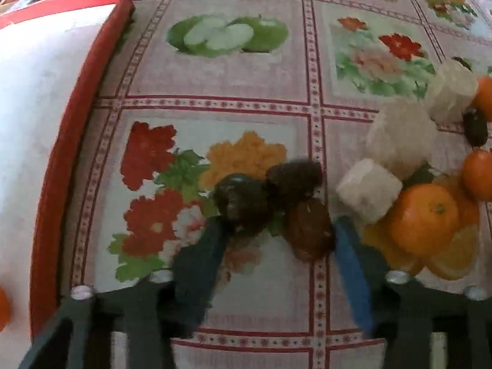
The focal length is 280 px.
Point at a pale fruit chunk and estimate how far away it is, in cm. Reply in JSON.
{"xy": [369, 189], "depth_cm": 11.8}
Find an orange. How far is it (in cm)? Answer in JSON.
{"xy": [424, 213], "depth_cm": 11.1}
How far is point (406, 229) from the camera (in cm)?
11.4
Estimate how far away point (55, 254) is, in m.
0.096
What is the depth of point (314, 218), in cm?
11.7
